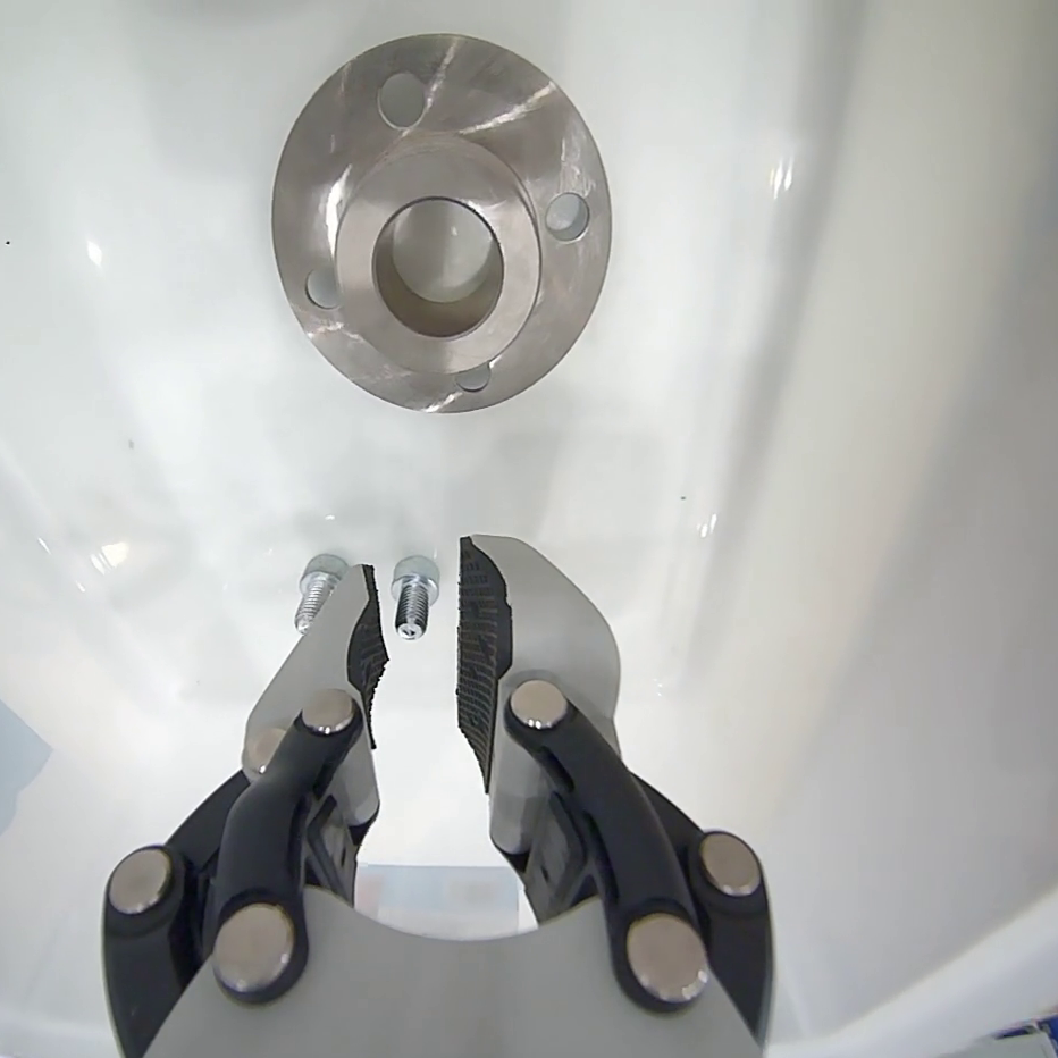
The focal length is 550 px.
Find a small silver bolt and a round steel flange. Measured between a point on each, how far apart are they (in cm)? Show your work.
Small silver bolt: pixel (417, 576), depth ≈ 14.0 cm
Round steel flange: pixel (487, 206), depth ≈ 7.2 cm
Difference across the image ≈ 5.2 cm
Depth difference = 14.0 − 7.2 = 6.8 cm
Distance = √(difference across the image² + depth difference²) = √(5.2² + 6.8²) = 8.6 cm
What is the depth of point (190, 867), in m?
0.071
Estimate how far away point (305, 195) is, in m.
0.085
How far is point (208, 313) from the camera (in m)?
0.106
